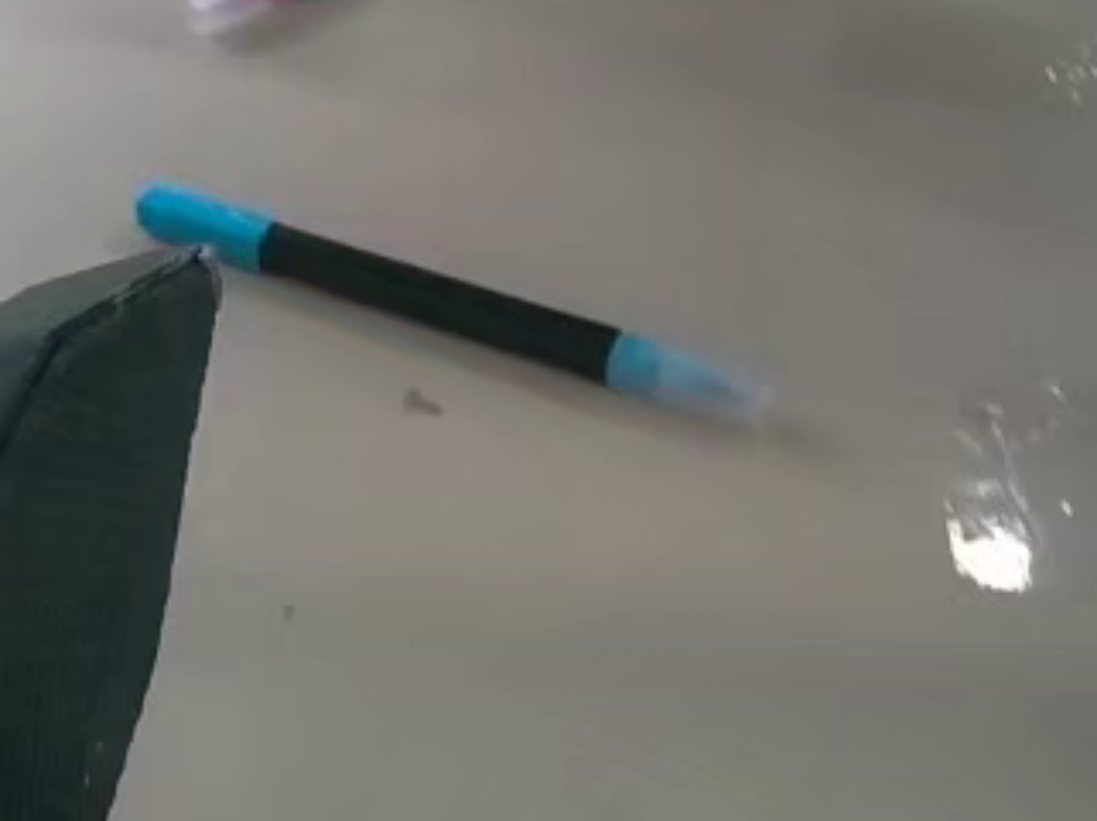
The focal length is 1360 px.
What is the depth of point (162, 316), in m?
0.090
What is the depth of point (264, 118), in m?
0.327
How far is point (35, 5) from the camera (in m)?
0.358
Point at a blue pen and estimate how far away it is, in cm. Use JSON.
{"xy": [630, 360], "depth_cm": 26.6}
